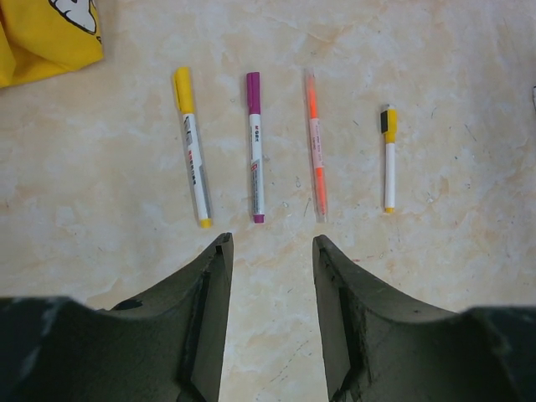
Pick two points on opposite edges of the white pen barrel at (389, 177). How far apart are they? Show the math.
Actual size ≈ 6.7 cm
Edge pixels: (389, 143), (389, 208)
Apparent size = 208 - 143 = 65 px
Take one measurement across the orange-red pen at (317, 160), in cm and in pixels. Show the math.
Actual size ≈ 15.3 cm
Edge pixels: (310, 69), (323, 221)
Apparent size = √((323 - 310)² + (221 - 69)²) = 153 px
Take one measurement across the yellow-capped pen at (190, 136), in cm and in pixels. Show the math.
Actual size ≈ 14.0 cm
Edge pixels: (180, 68), (204, 227)
Apparent size = √((204 - 180)² + (227 - 68)²) = 161 px
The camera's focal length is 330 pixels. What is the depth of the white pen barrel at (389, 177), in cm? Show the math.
Distance = focal length × actual size / apparent size = 330 × 6.7 / 65 = 34.0 cm
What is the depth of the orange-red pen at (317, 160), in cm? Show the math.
Distance = focal length × actual size / apparent size = 330 × 15.3 / 153 = 33.0 cm
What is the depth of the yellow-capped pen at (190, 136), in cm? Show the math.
Distance = focal length × actual size / apparent size = 330 × 14.0 / 161 = 28.7 cm
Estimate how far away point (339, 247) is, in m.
0.32
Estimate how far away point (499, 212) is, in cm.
38.4
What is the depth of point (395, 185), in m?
0.35
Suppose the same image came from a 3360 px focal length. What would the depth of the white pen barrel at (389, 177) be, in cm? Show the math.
Distance = focal length × actual size / apparent size = 3360 × 6.7 / 65 = 346.3 cm
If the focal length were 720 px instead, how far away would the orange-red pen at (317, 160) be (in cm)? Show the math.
Distance = focal length × actual size / apparent size = 720 × 15.3 / 153 = 72.0 cm
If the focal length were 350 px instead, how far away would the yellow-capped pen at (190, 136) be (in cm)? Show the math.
Distance = focal length × actual size / apparent size = 350 × 14.0 / 161 = 30.4 cm
